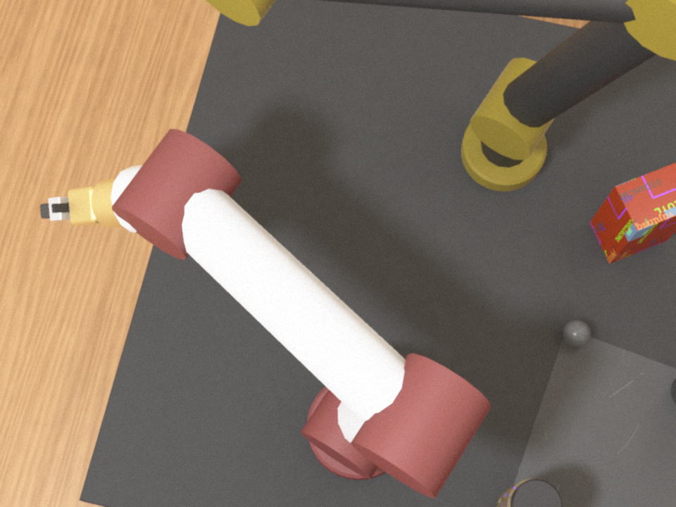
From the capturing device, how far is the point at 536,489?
4.600 ft

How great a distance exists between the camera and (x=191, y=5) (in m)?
2.591

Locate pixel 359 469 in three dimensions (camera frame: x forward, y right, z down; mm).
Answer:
(1409, 27, 270)

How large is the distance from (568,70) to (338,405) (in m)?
0.495

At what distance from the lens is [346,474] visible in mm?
1505

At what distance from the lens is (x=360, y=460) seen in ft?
4.571

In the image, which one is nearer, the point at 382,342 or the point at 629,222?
the point at 382,342

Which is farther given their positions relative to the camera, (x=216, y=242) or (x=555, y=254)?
(x=555, y=254)

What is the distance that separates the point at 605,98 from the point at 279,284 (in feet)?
2.286

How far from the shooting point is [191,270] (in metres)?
1.619

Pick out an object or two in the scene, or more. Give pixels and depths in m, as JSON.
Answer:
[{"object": "ball", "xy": [577, 333], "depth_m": 1.556}]

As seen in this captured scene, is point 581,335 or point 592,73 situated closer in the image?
point 592,73

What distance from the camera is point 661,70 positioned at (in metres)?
1.710

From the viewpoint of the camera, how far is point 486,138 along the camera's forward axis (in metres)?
1.528

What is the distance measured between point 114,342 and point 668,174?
4.243 ft

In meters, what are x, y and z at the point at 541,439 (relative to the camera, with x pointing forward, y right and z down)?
(1.552, 0.281, 0.256)

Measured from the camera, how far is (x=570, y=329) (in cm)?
156.2

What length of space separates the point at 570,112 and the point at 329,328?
2.137ft
